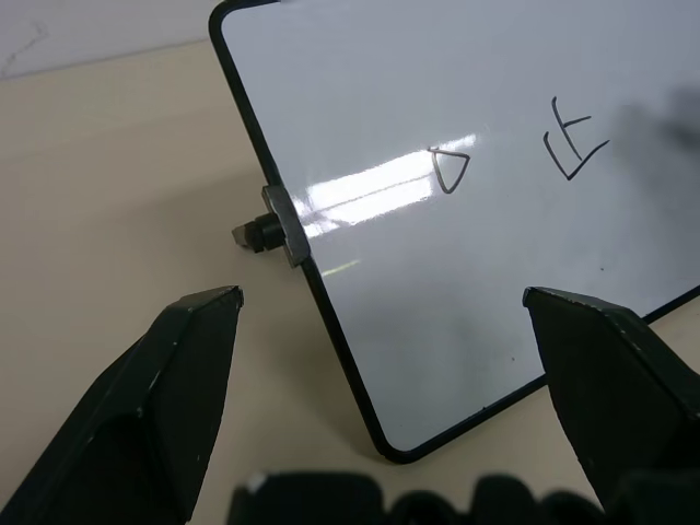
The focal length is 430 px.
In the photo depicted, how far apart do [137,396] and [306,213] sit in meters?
0.115

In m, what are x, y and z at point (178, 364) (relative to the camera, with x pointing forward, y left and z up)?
(0.068, 0.027, -0.016)

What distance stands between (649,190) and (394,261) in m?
0.143

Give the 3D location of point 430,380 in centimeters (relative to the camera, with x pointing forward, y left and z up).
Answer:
(17.1, -3.2, -4.6)

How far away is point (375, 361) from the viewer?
167mm

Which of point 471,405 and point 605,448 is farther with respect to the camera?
point 471,405

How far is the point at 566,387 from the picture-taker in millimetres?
87

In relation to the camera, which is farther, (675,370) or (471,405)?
(471,405)

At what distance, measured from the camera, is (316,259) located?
0.167m

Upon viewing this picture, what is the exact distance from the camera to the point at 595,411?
7.7 centimetres

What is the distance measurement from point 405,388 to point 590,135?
15.3 centimetres

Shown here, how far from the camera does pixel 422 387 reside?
0.170 meters

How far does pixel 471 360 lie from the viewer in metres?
0.176

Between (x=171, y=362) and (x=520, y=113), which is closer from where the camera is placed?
(x=171, y=362)

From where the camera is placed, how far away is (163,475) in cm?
6.4

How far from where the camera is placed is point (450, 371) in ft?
0.570

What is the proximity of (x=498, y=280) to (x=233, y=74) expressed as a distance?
0.446 ft

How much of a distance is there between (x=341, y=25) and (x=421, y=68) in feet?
0.127

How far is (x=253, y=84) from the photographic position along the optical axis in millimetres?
168

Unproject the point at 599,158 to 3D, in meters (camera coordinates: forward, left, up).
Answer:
(0.209, -0.122, 0.052)
